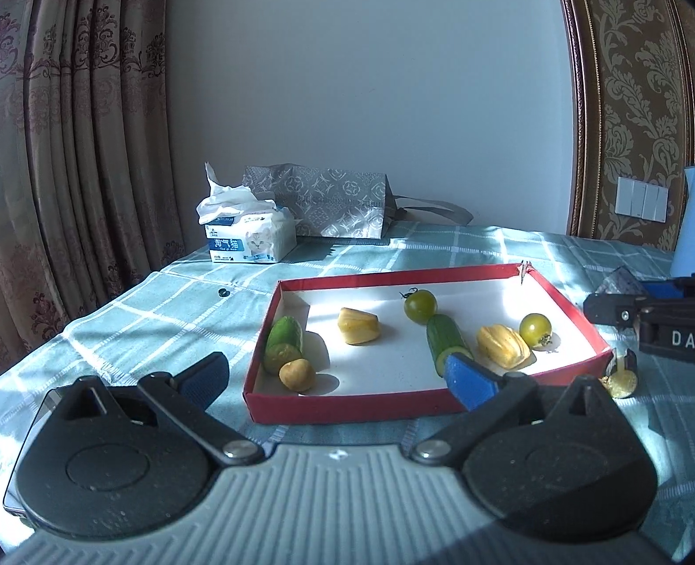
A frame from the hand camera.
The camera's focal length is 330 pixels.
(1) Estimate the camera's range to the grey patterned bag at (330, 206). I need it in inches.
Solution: 23.1 inches.
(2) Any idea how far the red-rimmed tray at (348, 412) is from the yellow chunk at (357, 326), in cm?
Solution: 9.8 centimetres.
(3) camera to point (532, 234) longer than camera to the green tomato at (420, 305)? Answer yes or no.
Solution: Yes.
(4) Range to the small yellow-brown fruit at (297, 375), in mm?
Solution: 251 millimetres.
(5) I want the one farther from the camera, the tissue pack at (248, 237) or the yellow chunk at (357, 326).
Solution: The tissue pack.
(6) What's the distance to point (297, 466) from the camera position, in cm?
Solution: 5.4 centimetres.
